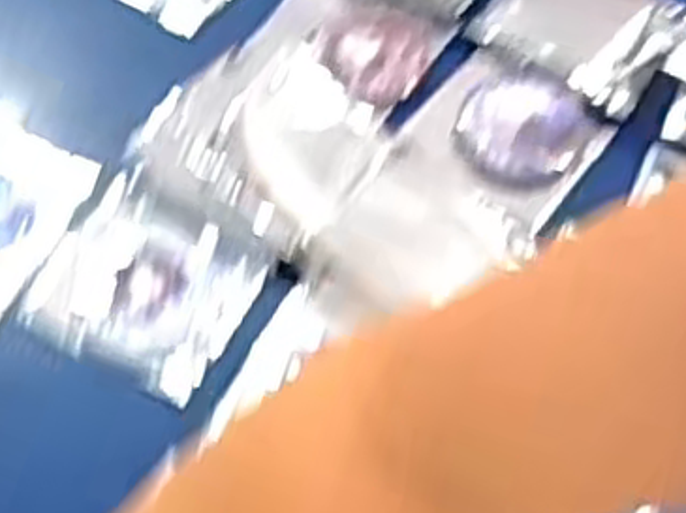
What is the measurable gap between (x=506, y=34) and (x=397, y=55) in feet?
0.22

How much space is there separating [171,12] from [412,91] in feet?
0.50

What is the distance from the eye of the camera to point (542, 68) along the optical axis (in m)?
0.73

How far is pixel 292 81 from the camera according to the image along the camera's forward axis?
67.1 centimetres

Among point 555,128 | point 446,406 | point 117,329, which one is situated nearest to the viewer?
point 446,406

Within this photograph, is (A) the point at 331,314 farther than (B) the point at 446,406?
Yes

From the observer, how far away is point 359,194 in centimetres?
65.7

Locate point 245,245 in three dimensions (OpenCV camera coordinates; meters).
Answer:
(-0.050, -0.006, 0.652)

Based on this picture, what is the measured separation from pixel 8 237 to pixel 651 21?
39.2 cm

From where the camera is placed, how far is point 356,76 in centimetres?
72.5

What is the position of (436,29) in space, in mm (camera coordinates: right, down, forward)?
(55, -133, 737)

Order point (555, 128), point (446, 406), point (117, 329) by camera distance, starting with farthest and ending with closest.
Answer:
point (555, 128) → point (117, 329) → point (446, 406)

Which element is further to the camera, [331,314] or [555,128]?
[555,128]

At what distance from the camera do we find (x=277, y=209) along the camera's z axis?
635 mm

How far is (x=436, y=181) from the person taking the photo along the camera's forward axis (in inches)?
26.73

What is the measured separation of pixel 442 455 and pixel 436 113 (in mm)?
421

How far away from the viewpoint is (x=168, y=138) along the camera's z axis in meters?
0.66

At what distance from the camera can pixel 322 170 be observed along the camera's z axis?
65.8 cm

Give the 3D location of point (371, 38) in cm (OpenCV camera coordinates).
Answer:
(1.6, -12.6, 72.8)

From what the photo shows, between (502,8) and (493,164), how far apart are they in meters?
0.11

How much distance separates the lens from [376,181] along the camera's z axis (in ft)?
2.18

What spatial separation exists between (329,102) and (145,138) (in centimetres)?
9.9
